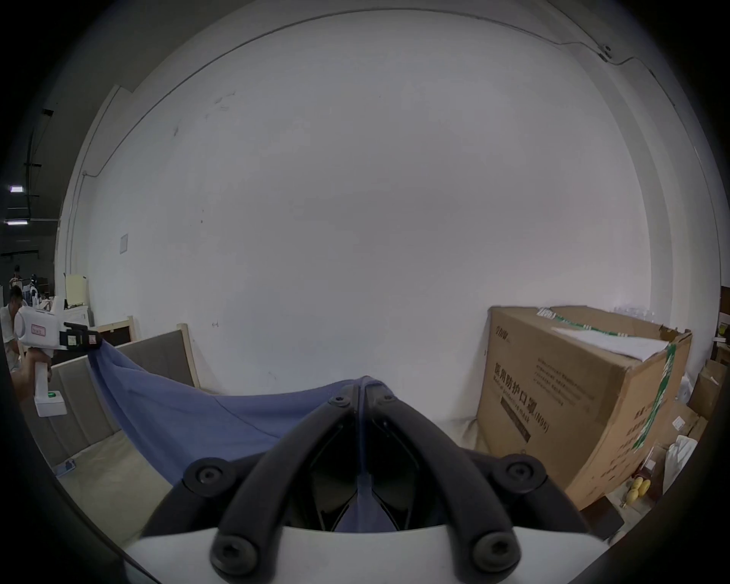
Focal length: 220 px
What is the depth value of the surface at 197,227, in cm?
90 cm.
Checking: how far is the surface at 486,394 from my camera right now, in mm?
685 mm.
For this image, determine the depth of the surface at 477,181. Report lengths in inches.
28 in.
